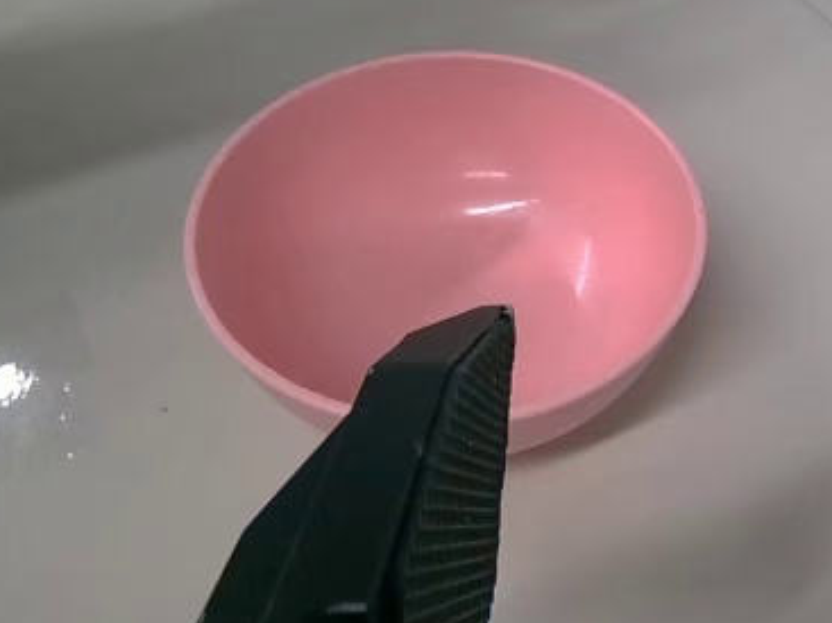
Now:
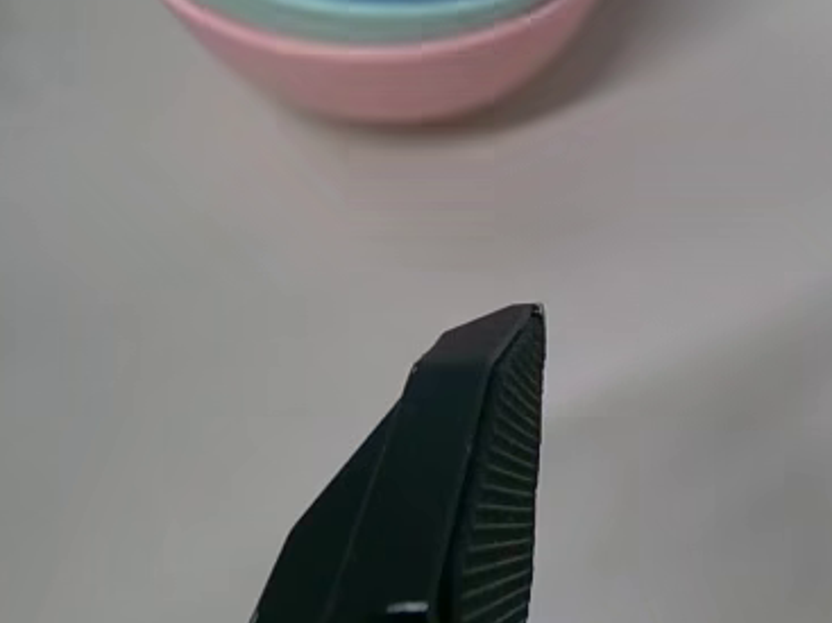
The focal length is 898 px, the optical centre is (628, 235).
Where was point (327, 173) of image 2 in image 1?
hidden
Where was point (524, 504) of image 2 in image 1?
on the gripper
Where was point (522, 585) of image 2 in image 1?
on the gripper
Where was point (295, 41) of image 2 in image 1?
hidden
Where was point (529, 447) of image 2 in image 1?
on the gripper
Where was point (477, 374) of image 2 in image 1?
on the gripper
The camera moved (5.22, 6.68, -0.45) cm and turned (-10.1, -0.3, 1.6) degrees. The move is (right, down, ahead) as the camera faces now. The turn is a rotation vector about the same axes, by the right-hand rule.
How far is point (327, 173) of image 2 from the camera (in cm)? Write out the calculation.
Same point in image 1: hidden, so can't triangulate
Depth ≈ 25.2 cm
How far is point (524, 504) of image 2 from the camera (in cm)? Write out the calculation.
Same point in image 1: it moves with the camera, so can't triangulate
Depth ≈ 8.2 cm
